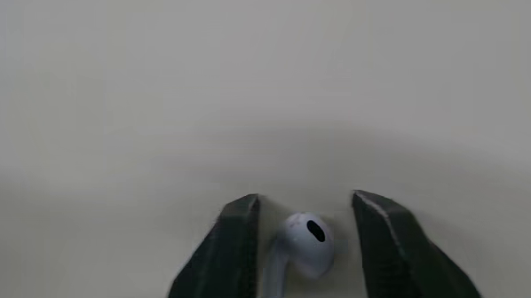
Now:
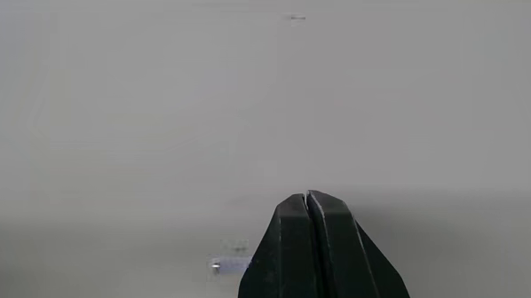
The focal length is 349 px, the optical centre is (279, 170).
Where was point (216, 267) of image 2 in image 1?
moved
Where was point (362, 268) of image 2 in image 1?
on the gripper
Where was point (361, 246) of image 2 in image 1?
on the gripper
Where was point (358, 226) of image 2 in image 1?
on the gripper
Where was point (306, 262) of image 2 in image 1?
on the gripper
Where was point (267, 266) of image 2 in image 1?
on the gripper
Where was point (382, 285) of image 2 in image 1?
on the gripper
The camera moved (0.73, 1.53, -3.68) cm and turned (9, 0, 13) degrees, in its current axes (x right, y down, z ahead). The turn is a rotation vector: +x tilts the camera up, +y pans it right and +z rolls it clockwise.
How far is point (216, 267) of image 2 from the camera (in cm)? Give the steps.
Match in image 1: it moved, so can't triangulate
Estimated depth ≈ 8.8 cm
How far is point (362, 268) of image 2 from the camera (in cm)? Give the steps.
Match in image 1: it moves with the camera, so can't triangulate
Estimated depth ≈ 6.5 cm
